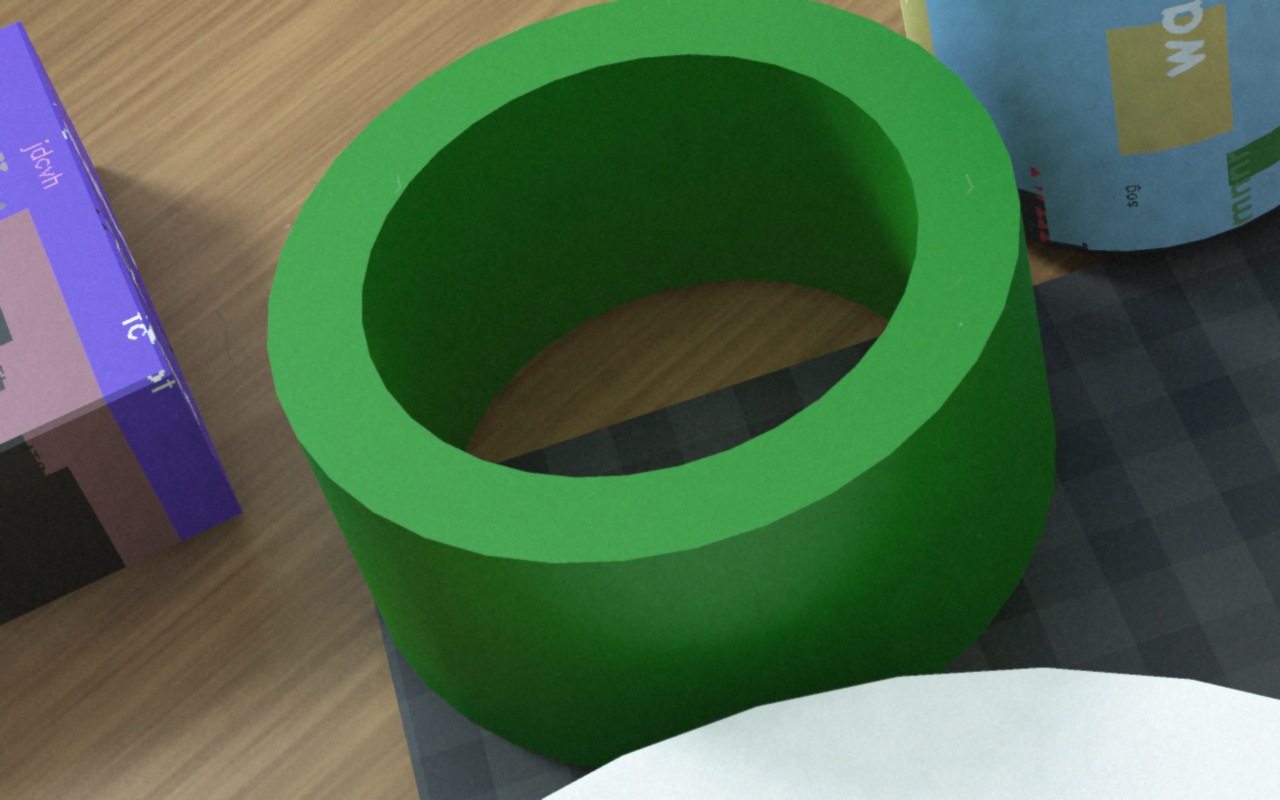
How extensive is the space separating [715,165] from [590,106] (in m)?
0.022

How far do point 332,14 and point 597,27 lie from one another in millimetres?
105

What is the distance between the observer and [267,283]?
46.0cm

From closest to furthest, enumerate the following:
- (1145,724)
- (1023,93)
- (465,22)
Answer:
(1145,724) < (1023,93) < (465,22)

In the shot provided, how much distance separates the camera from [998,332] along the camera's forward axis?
357mm

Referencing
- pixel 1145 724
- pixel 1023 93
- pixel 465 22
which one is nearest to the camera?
pixel 1145 724

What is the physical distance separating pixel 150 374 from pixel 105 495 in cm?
2.2

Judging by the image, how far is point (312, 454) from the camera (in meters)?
0.366

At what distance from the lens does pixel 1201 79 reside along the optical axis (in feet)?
1.283

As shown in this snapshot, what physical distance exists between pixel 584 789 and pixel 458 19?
18.2 cm

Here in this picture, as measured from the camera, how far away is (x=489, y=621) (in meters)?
0.363

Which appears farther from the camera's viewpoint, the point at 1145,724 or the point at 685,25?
the point at 685,25

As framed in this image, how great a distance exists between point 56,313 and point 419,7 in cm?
10.9

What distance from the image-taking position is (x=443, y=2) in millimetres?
496

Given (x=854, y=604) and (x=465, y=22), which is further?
(x=465, y=22)

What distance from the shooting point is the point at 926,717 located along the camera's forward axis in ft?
1.152

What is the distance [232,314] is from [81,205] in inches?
1.45

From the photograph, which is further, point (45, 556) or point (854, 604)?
point (45, 556)

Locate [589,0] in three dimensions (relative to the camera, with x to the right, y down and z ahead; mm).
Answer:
(-9, -69, 488)

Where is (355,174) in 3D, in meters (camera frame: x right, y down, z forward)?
(-0.040, -0.032, 0.398)

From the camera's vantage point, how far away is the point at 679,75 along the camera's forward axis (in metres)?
0.403

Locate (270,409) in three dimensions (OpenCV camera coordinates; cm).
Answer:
(-5.8, 0.1, 44.2)

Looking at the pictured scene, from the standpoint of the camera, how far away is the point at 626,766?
35.4 centimetres
